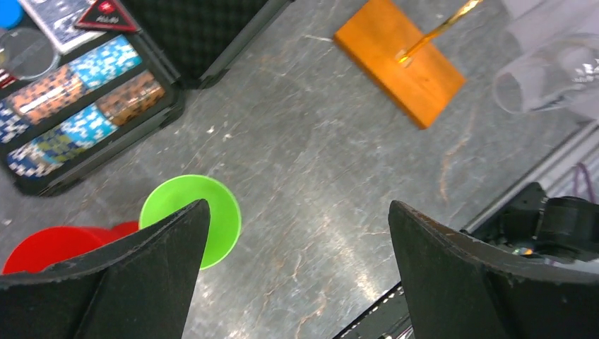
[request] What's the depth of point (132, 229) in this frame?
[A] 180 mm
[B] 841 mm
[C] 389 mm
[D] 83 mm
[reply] [C]
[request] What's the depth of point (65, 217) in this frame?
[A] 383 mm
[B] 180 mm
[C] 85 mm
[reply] [A]
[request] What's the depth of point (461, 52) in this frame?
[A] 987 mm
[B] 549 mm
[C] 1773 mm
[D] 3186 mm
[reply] [B]
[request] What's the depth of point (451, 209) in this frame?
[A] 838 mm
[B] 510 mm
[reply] [B]
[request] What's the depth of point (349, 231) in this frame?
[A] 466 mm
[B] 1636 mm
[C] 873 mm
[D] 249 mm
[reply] [A]
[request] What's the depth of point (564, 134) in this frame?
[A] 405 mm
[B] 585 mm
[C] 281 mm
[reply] [B]
